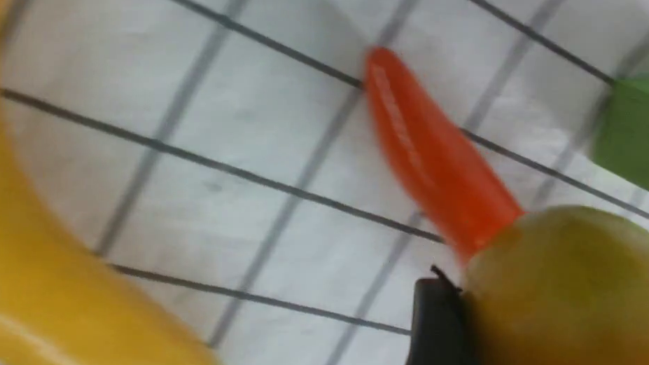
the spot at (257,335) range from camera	222 mm
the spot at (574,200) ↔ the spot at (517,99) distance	56 mm
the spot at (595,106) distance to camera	234 mm
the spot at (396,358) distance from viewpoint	248 mm
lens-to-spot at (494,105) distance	219 mm
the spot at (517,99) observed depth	221 mm
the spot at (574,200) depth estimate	249 mm
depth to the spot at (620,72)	231 mm
